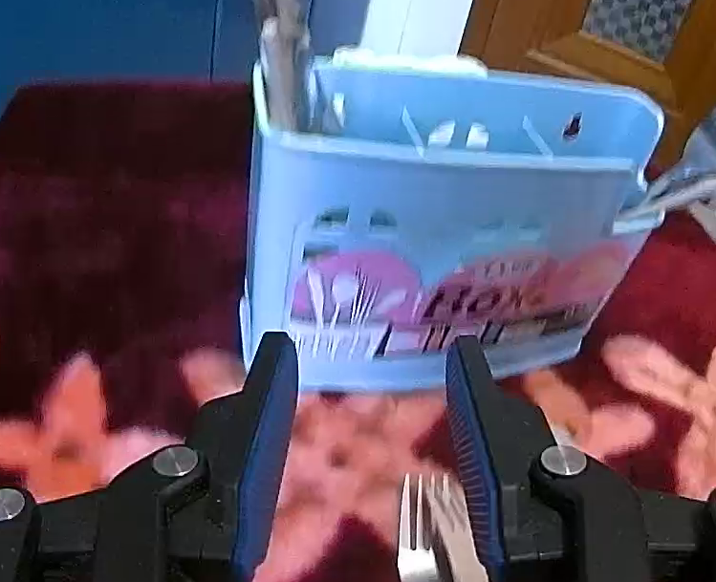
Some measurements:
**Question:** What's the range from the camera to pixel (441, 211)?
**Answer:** 21.0 cm or so.

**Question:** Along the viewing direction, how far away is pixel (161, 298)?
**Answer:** Somewhere near 30.2 cm.

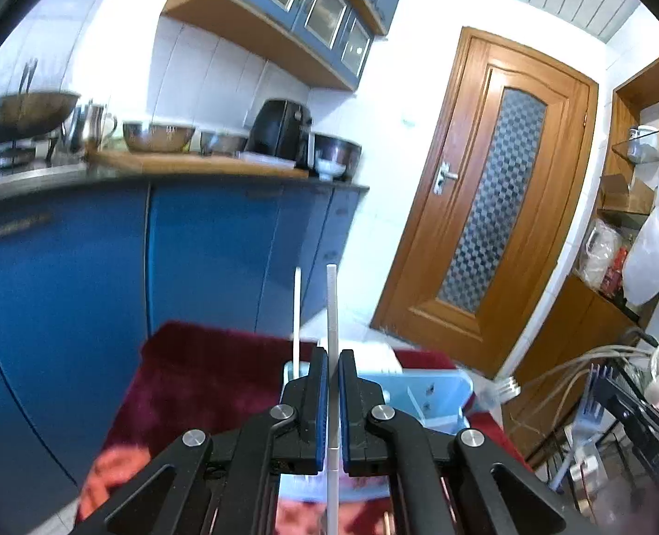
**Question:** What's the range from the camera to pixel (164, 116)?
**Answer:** 82.9 cm or so.

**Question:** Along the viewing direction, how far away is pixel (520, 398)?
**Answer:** Somewhere near 104.7 cm.

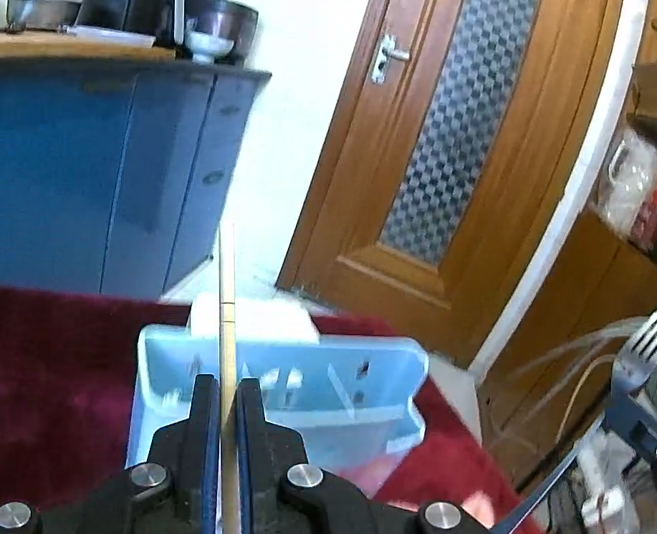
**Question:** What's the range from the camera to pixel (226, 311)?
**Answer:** 11.6 cm or so.

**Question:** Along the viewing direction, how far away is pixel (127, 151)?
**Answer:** Somewhere near 84.9 cm.

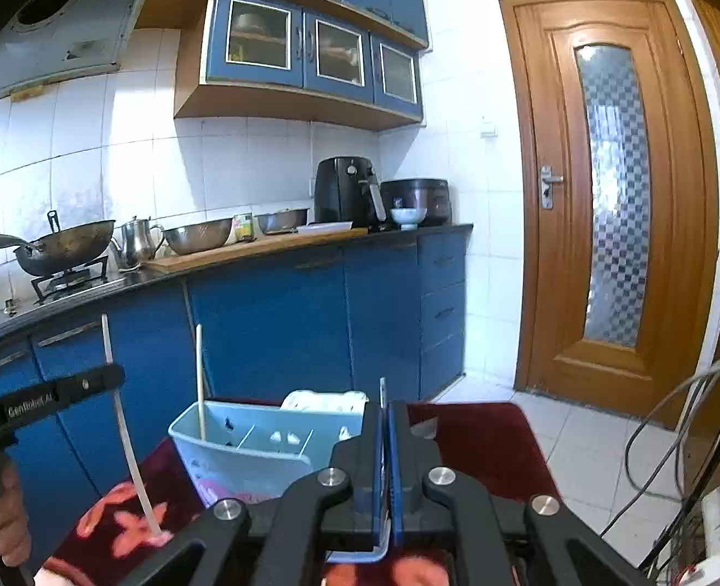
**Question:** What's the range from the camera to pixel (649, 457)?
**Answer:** 82.4 cm or so.

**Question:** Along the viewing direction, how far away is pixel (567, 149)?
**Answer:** Somewhere near 111.0 cm.

